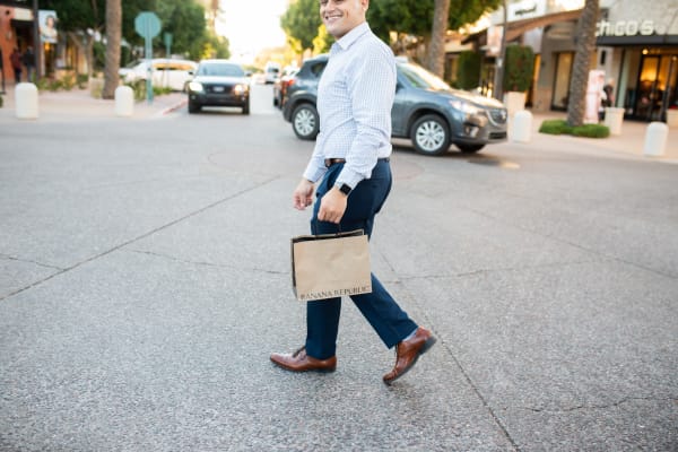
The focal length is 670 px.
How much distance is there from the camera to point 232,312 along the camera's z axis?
14.3 feet

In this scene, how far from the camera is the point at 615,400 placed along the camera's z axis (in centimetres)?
334

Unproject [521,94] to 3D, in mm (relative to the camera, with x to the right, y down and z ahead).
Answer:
(7992, -5765, 29344)

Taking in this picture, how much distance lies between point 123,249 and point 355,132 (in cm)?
332

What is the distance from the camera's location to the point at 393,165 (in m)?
11.6

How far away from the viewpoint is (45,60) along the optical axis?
43.2 metres

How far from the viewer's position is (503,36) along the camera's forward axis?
25531mm

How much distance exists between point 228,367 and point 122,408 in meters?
0.65

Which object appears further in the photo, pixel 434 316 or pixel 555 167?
pixel 555 167

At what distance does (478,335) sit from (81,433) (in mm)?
2377

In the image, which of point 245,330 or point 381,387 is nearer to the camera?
point 381,387

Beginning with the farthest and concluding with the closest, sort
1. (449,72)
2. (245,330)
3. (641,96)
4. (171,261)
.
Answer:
(449,72) → (641,96) → (171,261) → (245,330)

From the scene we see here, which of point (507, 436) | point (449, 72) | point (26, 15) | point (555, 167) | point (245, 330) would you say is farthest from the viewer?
point (449, 72)

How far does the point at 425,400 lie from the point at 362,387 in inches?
13.0

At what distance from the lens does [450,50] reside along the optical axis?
45.3 m

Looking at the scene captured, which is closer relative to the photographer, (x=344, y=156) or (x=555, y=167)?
(x=344, y=156)

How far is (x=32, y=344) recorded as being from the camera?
3.68 meters

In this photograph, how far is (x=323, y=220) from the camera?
119 inches

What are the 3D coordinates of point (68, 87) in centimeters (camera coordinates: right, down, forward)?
(-1218, -623, 3016)

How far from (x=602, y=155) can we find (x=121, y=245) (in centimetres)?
1233

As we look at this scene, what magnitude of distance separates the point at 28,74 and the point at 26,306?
1260 inches

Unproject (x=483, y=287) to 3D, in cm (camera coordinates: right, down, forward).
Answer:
(111, 47, 516)

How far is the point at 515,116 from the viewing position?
17.3 m
